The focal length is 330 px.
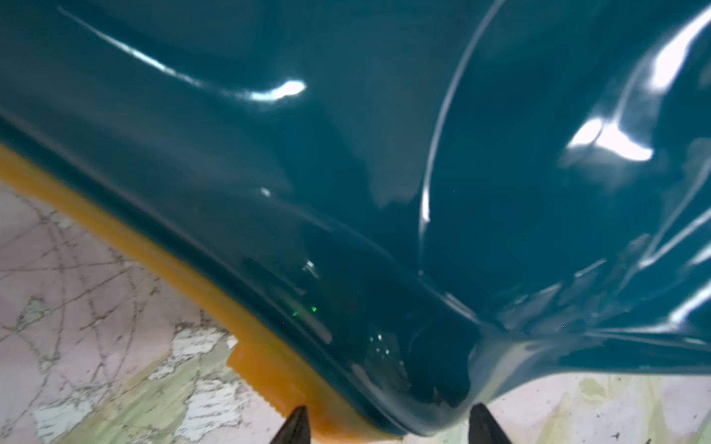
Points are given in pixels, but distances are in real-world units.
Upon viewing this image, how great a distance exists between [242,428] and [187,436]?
0.02 m

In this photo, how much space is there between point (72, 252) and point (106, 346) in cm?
3.6

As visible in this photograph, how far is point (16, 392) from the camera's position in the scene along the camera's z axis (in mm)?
135

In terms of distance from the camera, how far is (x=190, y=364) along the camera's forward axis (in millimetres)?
145

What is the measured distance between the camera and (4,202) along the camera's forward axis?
0.13 metres

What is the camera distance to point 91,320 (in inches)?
5.39

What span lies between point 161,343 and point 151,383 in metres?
0.02

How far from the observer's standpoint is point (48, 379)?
0.448 ft

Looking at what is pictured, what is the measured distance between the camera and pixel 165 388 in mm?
144

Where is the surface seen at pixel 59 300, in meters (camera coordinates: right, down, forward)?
(-0.109, 0.028, 0.134)

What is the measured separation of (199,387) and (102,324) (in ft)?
0.14

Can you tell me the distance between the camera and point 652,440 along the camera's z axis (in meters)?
0.21

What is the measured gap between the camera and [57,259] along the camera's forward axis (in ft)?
0.44

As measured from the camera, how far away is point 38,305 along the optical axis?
0.438 feet

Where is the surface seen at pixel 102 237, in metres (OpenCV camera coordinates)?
(-0.093, 0.006, 0.135)

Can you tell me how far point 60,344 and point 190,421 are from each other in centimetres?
5.6

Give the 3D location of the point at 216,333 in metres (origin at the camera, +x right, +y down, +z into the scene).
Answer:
(-0.058, 0.045, 0.146)
